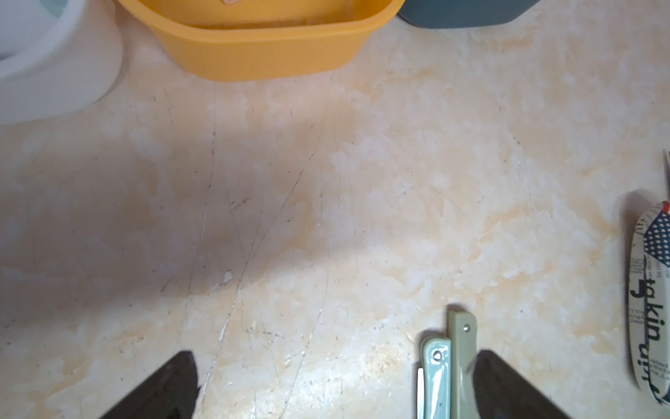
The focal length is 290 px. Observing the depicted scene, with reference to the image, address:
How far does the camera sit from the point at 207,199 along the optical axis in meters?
0.19

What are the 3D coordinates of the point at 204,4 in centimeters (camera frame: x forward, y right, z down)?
(19.3, -9.0, -13.2)

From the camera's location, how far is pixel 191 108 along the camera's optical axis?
18.9 centimetres

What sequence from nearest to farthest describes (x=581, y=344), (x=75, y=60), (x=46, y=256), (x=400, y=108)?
(x=75, y=60)
(x=46, y=256)
(x=400, y=108)
(x=581, y=344)

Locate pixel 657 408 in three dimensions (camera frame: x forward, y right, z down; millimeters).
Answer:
(270, 293, 169)

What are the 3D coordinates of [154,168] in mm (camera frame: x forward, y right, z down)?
(180, -115, -24)

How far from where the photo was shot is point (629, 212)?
0.929 feet

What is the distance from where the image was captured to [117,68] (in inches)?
6.68

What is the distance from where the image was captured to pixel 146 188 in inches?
7.01

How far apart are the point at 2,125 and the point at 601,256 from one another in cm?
45.6

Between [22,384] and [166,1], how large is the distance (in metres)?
0.23

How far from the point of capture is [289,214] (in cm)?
20.0

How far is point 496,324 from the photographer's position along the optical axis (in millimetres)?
234

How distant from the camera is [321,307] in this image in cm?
20.0

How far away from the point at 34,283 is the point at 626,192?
1.553 ft

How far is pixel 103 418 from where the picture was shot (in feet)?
0.22

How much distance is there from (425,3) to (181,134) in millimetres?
192

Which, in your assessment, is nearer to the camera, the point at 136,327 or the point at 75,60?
the point at 75,60

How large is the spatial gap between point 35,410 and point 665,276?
44.6 centimetres

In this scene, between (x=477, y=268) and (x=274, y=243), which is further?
(x=477, y=268)

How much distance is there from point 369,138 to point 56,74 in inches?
7.13

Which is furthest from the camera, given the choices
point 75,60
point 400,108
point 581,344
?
point 581,344

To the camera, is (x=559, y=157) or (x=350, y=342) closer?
(x=350, y=342)
